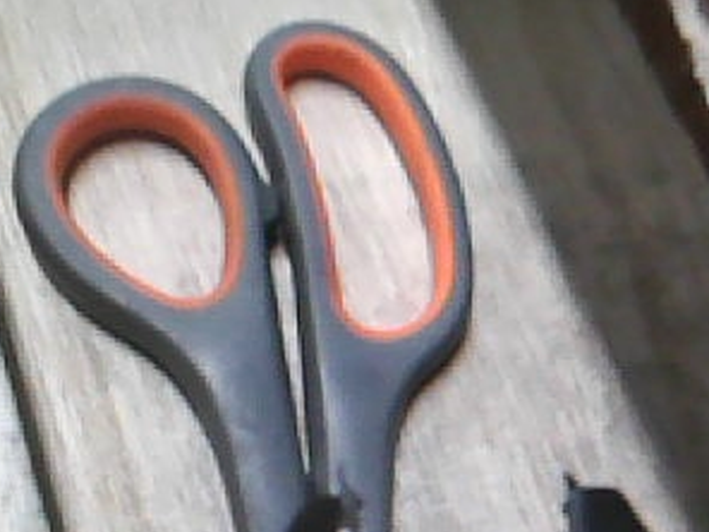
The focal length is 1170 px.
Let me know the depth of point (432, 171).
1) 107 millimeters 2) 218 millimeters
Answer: 2) 218 millimeters
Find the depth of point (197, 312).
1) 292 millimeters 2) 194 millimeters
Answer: 2) 194 millimeters
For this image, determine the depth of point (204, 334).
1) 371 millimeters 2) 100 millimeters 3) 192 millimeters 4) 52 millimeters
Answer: 3) 192 millimeters
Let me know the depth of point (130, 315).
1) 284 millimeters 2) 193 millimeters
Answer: 2) 193 millimeters
